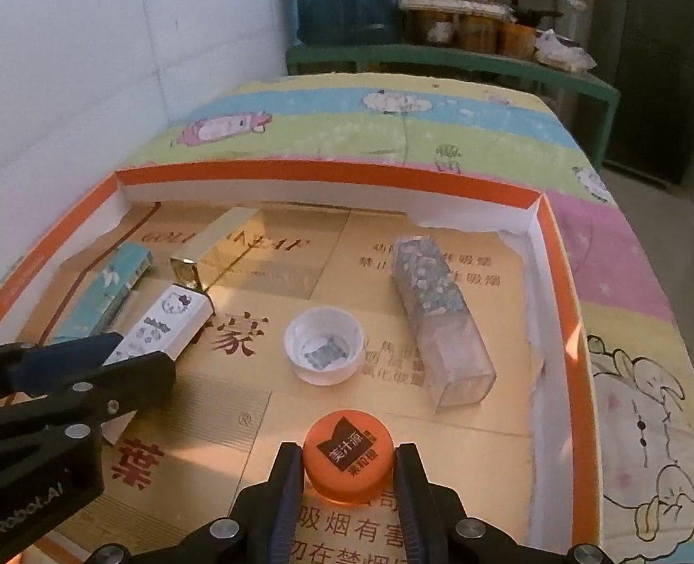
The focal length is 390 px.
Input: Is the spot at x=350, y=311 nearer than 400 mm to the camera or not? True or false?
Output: True
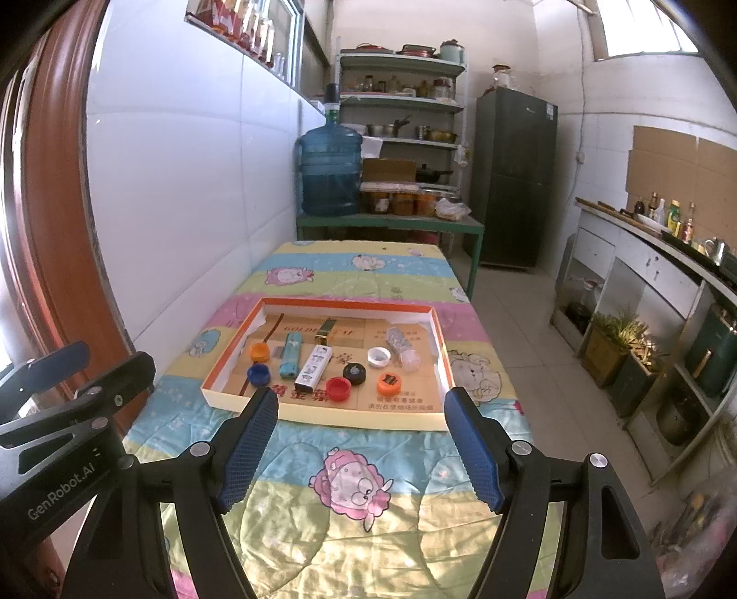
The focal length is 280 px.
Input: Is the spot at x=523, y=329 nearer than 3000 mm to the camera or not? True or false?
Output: True
